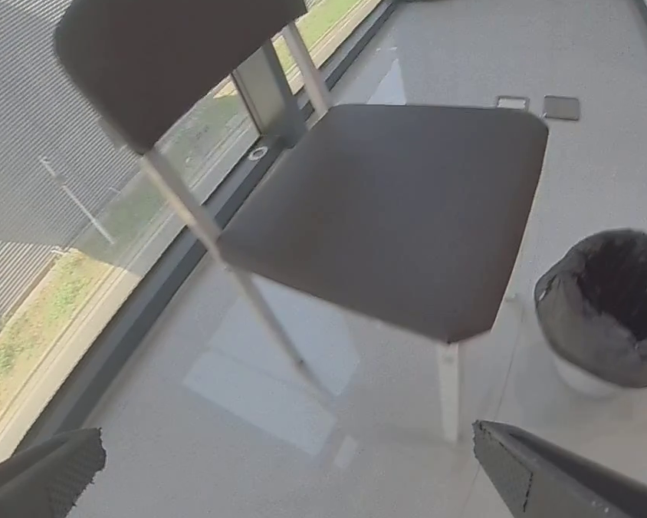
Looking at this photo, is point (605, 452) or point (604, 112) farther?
point (604, 112)

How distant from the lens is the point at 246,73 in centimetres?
119.6

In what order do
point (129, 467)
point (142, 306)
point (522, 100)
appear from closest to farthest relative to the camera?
point (129, 467)
point (142, 306)
point (522, 100)

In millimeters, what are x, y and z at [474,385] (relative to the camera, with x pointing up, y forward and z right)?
(-246, 740, 297)

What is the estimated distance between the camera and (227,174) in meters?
1.28

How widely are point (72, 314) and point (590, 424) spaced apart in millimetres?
1172

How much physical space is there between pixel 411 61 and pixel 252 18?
1.33 m

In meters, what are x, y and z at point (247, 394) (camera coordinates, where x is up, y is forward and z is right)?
(-0.303, 0.845, -0.163)

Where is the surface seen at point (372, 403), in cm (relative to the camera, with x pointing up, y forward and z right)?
(-28.7, 77.2, 10.2)

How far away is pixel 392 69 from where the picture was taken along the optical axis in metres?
1.60

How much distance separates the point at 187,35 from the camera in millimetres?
421

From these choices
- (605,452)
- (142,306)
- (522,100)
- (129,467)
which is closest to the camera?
(605,452)

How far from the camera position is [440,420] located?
0.72 meters

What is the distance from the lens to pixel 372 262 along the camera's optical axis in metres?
0.44

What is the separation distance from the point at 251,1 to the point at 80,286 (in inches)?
31.80

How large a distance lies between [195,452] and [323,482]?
0.29m

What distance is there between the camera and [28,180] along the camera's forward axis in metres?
0.74

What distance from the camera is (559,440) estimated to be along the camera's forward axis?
2.069ft

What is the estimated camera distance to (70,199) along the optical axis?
845mm

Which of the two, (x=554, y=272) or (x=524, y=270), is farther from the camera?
(x=524, y=270)

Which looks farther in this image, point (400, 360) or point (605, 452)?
point (400, 360)

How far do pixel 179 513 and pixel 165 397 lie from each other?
28.0 cm

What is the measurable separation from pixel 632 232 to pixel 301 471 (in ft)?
2.39
